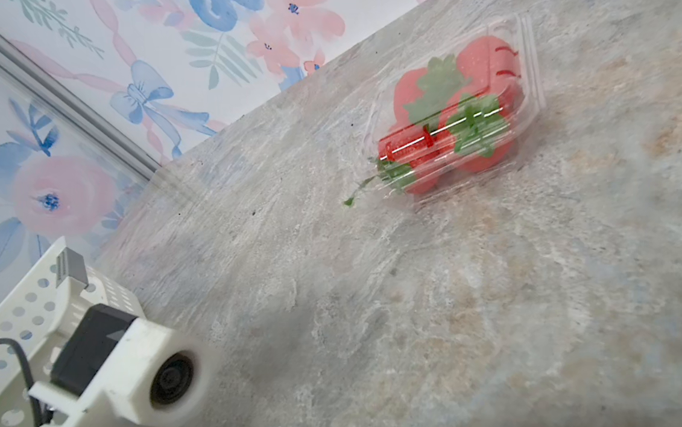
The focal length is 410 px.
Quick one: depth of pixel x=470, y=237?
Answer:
about 19.6 cm
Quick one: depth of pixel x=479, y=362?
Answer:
about 15.1 cm
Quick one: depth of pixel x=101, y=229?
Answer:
about 75.8 cm
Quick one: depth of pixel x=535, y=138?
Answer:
about 20.6 cm
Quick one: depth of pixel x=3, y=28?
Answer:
about 70.2 cm
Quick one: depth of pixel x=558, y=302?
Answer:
about 14.3 cm
